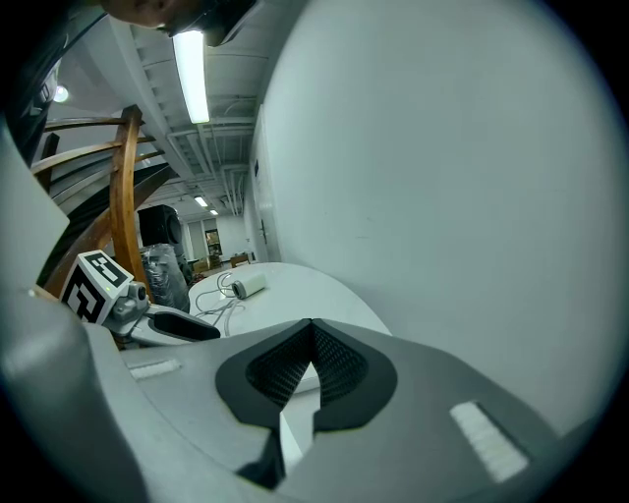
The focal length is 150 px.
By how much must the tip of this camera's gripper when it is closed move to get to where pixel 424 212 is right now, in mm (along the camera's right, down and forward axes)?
(212, -120, 130)

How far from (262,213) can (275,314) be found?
4.994 ft

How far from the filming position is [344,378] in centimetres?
6.5

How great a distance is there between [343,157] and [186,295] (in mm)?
2113

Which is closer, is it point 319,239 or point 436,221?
point 436,221

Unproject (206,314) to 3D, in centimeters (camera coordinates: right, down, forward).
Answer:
(-34.3, 21.3, 39.4)

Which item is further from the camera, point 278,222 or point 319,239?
point 278,222

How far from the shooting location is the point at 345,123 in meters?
0.336

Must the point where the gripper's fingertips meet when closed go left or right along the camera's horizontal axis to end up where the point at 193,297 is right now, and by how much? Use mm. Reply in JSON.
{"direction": "left", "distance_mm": 527}

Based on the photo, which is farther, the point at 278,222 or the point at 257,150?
the point at 257,150

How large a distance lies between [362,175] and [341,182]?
0.084 m

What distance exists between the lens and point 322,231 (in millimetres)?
572

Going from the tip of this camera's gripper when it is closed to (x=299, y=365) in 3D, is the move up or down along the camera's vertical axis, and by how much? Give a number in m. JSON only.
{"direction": "down", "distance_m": 0.025}

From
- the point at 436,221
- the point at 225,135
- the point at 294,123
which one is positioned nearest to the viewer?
the point at 436,221

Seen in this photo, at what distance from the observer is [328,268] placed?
592 millimetres

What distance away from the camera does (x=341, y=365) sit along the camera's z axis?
0.228 ft

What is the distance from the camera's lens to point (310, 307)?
392mm

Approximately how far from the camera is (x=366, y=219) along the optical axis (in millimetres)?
371

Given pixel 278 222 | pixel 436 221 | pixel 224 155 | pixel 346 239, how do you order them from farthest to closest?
1. pixel 224 155
2. pixel 278 222
3. pixel 346 239
4. pixel 436 221

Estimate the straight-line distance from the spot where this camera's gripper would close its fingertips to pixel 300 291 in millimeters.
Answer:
403

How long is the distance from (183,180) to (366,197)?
3.391 m

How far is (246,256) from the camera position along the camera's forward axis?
424.5 centimetres

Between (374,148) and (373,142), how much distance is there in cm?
1.5

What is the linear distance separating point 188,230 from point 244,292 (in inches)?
180.58

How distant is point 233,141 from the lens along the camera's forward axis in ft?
5.516

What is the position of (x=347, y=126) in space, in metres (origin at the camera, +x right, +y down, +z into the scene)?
(0.091, -0.334, 0.334)

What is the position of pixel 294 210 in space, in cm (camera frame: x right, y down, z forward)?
(-10.5, -20.4, 78.3)
